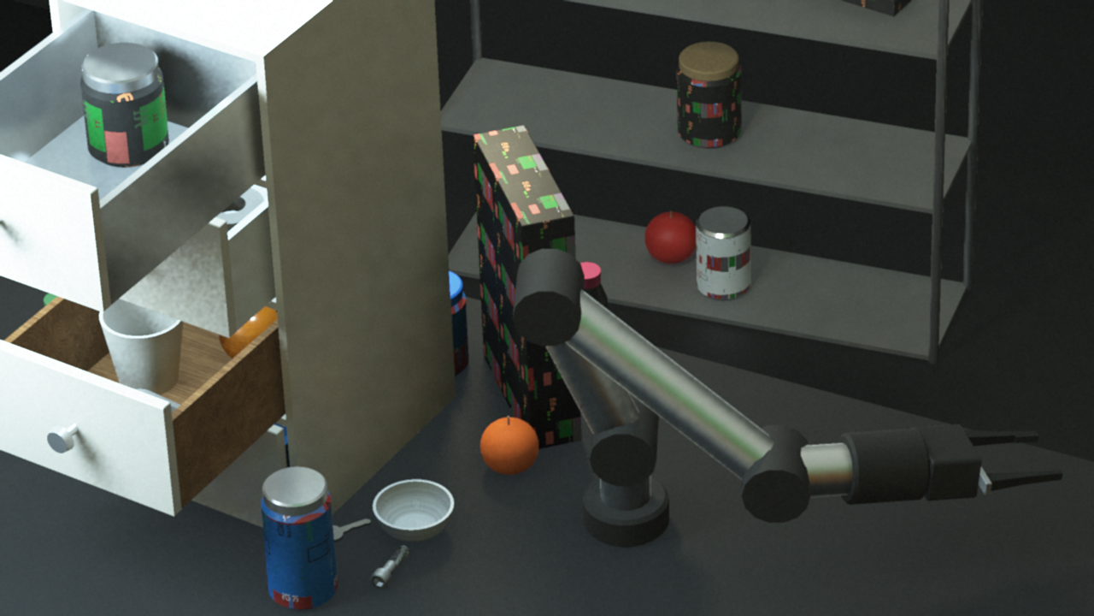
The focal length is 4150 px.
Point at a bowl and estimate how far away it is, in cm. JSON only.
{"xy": [413, 509], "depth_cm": 421.3}
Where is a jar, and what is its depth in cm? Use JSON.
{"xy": [298, 538], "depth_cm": 404.0}
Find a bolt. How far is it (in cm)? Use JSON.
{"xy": [389, 568], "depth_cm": 412.5}
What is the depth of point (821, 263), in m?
5.72
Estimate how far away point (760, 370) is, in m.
5.54
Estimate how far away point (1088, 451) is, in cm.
537.5
